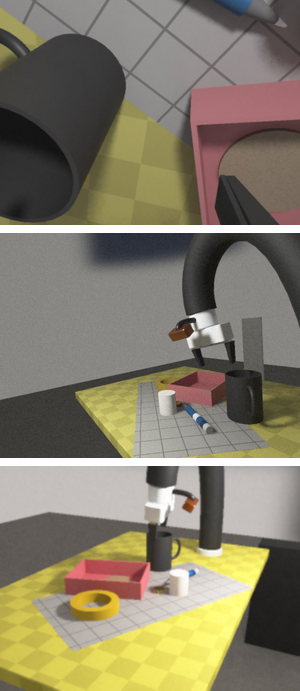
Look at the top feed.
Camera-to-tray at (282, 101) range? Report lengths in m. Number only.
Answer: 0.189
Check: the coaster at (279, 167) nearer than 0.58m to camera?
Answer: Yep
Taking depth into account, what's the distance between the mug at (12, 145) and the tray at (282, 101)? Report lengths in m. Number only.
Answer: 0.185
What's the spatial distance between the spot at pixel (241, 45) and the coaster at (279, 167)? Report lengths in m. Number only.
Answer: 0.109
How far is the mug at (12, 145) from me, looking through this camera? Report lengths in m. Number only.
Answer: 0.200
